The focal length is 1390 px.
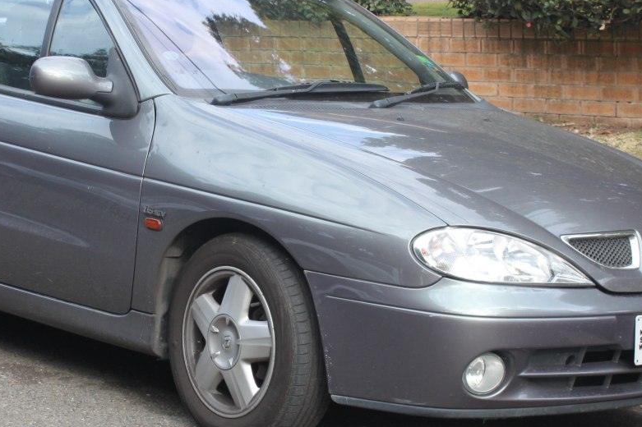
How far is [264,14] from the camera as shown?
553 cm

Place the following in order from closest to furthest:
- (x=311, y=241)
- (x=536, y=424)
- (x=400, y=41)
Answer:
(x=311, y=241) → (x=536, y=424) → (x=400, y=41)

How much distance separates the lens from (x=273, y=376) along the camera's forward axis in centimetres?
434

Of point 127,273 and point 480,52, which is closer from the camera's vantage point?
point 127,273

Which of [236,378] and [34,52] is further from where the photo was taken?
[34,52]

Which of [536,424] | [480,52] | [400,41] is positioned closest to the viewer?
[536,424]

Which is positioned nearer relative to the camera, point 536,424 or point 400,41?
point 536,424

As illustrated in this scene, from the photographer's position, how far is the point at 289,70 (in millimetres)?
5247

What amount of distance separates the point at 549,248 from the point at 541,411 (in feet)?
1.65

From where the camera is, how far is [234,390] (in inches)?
176

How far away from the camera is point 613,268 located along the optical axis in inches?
170

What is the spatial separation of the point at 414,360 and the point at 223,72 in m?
1.44

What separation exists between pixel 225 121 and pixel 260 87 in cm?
40

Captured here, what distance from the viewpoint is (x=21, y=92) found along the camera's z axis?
519 centimetres

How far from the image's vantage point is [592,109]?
1077 centimetres

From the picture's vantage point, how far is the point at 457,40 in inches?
441

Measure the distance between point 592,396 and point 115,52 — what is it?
205 cm

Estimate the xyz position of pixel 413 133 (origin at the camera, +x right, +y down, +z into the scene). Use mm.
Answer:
(319, -276, 4829)

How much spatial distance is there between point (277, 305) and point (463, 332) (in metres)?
0.60

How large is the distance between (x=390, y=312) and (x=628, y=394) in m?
0.84

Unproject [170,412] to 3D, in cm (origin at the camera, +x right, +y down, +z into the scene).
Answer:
(-54, 71, 492)

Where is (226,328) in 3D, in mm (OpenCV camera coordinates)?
(-307, 372, 4496)

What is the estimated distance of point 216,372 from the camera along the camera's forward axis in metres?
4.54
